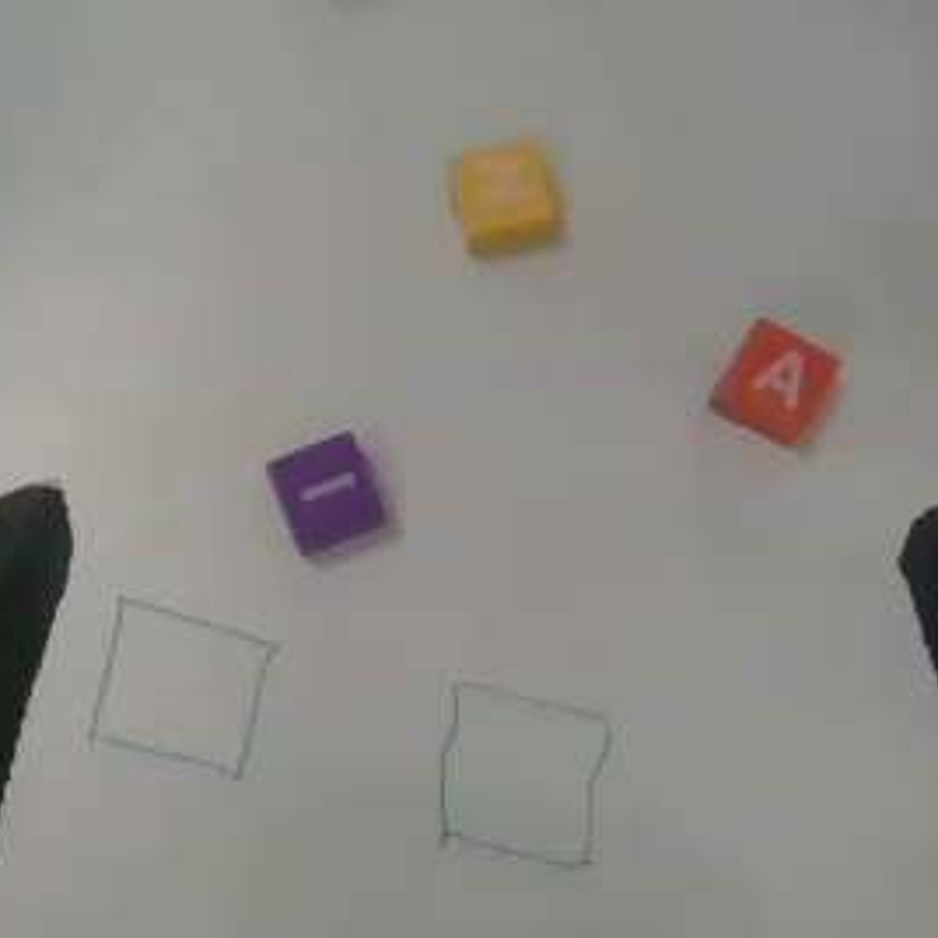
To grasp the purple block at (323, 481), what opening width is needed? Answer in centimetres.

Somewhere near 2.8 cm.

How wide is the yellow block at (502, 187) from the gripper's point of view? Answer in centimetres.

Somewhere near 3.2 cm.

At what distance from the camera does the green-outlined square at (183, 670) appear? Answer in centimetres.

The camera is 36.3 cm from the green-outlined square at (183, 670).

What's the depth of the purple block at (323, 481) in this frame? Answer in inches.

Approximately 14.1 in.

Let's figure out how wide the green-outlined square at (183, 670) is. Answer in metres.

I'd put it at 0.051 m.

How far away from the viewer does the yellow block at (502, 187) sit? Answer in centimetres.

37.3 cm from the camera.

